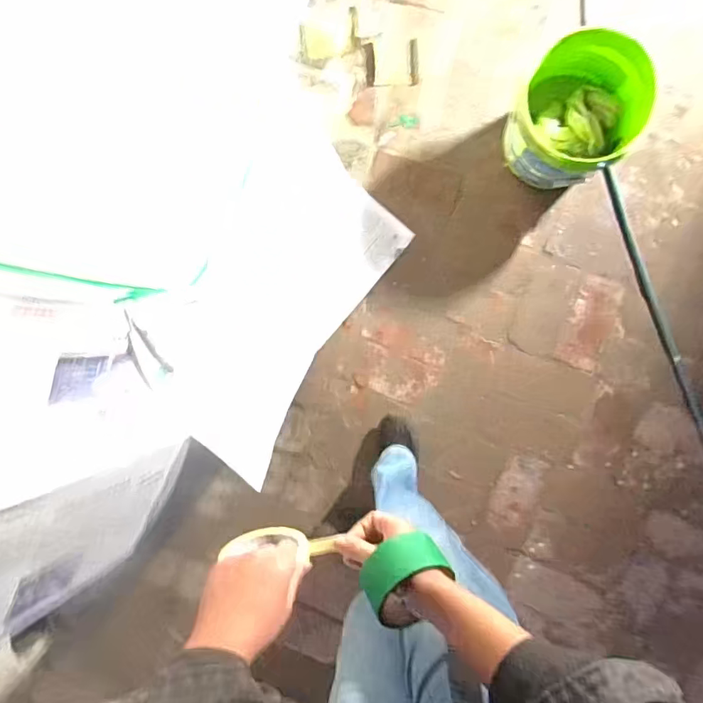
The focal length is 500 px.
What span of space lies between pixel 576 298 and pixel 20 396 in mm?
1070

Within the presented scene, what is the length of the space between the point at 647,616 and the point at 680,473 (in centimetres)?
35.4

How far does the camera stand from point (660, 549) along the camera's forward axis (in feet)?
3.868

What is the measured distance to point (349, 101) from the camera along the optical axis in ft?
3.964

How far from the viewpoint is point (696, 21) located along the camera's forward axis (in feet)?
3.481

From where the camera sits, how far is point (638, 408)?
3.734 feet

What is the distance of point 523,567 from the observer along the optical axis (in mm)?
1174

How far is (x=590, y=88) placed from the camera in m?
0.983

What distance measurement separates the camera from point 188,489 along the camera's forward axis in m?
1.304

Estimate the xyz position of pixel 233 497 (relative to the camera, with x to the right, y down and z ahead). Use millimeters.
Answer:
(-305, 376, 1278)

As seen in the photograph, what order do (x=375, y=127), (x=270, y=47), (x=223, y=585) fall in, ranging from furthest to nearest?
(x=375, y=127)
(x=270, y=47)
(x=223, y=585)

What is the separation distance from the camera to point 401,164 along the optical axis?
117.7 cm

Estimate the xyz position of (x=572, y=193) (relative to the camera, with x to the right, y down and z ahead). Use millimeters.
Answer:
(498, -357, 1116)

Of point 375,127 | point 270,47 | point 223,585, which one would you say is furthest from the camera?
point 375,127

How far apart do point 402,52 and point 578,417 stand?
94.9 centimetres

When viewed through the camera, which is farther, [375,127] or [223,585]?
[375,127]

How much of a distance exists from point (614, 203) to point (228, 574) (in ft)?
3.606

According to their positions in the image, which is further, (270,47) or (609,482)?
(609,482)

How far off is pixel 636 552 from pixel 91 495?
120.6cm

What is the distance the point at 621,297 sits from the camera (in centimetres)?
111.1

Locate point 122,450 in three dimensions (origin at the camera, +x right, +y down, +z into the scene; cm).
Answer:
(-34.2, 14.8, 74.2)

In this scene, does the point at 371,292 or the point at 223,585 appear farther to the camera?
the point at 371,292

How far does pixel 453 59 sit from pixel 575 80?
13.94 inches
